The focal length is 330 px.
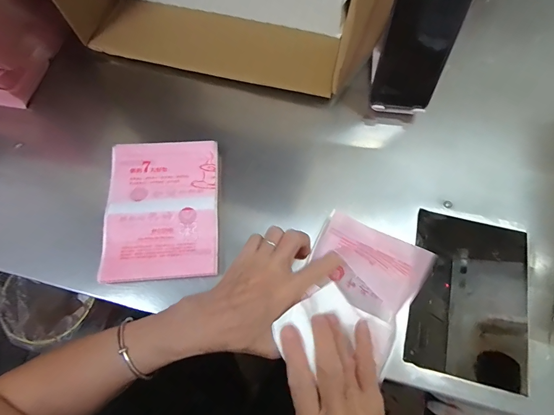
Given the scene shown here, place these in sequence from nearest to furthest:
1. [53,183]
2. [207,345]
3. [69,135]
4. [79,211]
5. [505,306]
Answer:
1. [207,345]
2. [505,306]
3. [69,135]
4. [53,183]
5. [79,211]

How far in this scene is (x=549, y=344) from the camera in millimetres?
343

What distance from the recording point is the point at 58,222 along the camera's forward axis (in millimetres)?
885

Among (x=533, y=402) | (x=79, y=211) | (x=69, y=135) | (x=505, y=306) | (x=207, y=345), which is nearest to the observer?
(x=207, y=345)

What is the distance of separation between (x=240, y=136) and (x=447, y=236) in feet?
1.53

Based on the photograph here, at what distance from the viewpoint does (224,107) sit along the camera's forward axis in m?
0.69

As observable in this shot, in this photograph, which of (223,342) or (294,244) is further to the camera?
(294,244)

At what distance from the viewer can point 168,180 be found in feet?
1.28

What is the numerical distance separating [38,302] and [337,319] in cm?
82.0

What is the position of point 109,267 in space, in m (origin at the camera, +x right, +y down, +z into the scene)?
(-0.180, 0.065, 0.351)

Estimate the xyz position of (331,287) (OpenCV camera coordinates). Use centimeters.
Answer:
(5.8, 8.5, 34.8)

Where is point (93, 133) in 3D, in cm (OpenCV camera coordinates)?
(-33.6, -13.6, 59.9)

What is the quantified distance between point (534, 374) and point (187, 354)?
0.35 metres

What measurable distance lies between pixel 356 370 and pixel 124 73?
52.7 cm

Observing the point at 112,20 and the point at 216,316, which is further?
the point at 112,20

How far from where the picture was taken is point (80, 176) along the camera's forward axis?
2.927ft

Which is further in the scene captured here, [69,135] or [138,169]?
[69,135]

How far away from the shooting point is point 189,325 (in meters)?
0.29

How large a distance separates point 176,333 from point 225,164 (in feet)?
1.72

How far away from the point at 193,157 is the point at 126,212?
0.10 metres

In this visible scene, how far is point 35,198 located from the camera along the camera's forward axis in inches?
32.13

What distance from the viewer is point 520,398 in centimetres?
32.4

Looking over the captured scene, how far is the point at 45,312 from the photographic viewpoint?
0.82m
